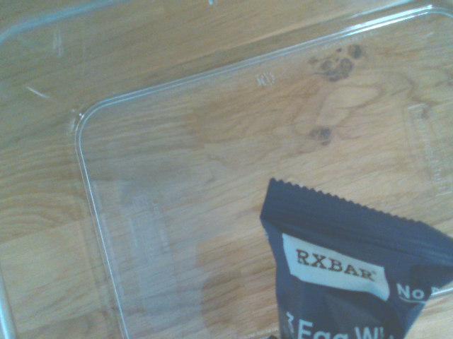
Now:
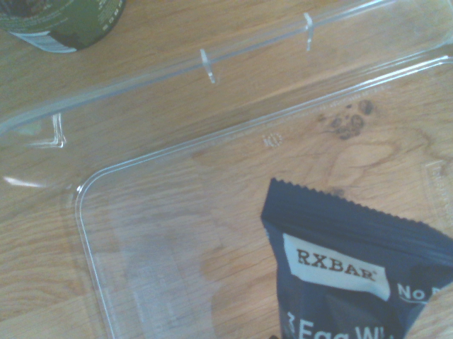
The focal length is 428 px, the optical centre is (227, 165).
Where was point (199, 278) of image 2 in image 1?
[191, 207]
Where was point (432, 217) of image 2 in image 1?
[412, 157]
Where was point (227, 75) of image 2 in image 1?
[225, 16]
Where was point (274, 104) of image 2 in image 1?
[268, 46]
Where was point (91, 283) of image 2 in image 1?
[88, 209]
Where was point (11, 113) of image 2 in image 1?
[14, 44]
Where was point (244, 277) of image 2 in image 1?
[233, 207]
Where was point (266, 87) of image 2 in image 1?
[262, 28]
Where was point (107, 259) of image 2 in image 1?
[104, 187]
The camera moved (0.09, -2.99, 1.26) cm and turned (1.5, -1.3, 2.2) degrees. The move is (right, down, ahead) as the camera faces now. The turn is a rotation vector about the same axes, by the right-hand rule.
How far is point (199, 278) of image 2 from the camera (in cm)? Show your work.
Match in image 1: (191, 207)
Lens distortion: small
Without the rotation = (191, 207) rotated by (-1.5, 1.3, -2.2) degrees = (203, 219)
Shift in y = 219 - 278 = -59 px
Pixels from centre = 219 - 165 = 54 px
Depth = (focal length * move down - pixels from centre * move ahead) / shift = (428 * (-2.99) - 54 * 1.26) / (-59) = (-1279.72 - 68.04) / (-59) = -1347.76 / (-59) = 22.8 cm
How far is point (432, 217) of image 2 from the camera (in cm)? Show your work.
Match in image 1: (412, 157)
Lens distortion: small
Without the rotation = (412, 157) rotated by (-1.5, 1.3, -2.2) degrees = (423, 161)
Shift in y = 161 - 217 = -56 px
Pixels from centre = 161 - 165 = -4 px
Depth = (focal length * move down - pixels from centre * move ahead) / shift = (428 * (-2.99) - (-4) * 1.26) / (-56) = (-1279.72 - (-5.04)) / (-56) = -1274.68 / (-56) = 22.8 cm
